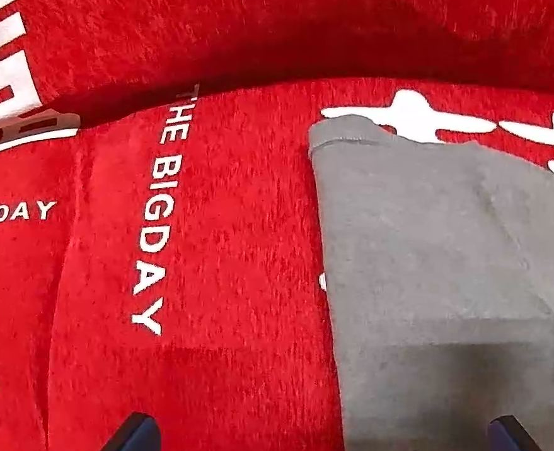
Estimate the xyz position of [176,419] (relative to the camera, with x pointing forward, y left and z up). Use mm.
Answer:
(317, 96, -173)

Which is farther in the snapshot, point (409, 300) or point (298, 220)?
point (298, 220)

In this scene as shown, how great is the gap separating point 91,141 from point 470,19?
1.614ft

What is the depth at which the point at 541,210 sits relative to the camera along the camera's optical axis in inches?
11.48

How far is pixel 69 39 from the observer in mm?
381

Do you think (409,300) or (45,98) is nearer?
(409,300)

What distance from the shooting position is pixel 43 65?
0.40 m

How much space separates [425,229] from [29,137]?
0.58 m

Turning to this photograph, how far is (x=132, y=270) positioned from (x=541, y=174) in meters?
0.42

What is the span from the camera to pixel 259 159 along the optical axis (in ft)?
1.34

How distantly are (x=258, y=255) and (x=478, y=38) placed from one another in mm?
320

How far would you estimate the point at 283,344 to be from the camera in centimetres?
32.3

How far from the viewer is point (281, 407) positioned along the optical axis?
0.30m

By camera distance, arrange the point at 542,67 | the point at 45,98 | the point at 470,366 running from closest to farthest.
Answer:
the point at 470,366 → the point at 542,67 → the point at 45,98

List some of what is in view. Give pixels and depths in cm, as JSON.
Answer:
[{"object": "grey knit garment", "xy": [450, 291], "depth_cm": 27.2}, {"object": "red cover", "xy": [223, 253], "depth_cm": 36.8}]

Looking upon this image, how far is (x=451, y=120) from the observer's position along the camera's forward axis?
1.294 feet

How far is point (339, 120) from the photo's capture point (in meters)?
0.35

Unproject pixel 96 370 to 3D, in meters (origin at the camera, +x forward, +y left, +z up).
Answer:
(0.354, 0.193, -0.140)
